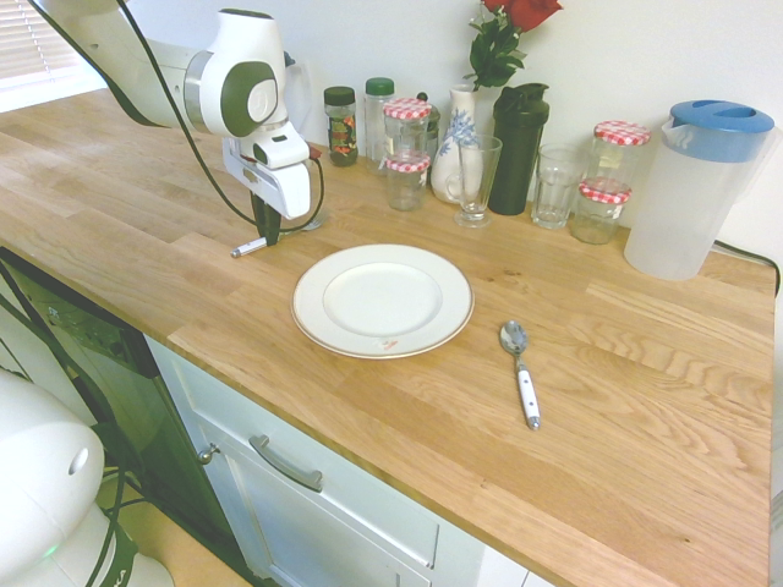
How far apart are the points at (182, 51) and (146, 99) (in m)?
0.069
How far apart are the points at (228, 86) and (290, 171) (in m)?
0.151
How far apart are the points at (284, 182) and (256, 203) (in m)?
0.136
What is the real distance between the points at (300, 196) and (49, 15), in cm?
32.7
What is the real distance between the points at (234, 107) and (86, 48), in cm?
14.6
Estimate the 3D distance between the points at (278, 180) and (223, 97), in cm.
14.2
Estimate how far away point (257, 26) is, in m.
0.580
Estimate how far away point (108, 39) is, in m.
0.492
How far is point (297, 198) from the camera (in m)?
0.685
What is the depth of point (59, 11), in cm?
41.2
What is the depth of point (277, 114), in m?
0.659
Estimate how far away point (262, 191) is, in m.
0.726
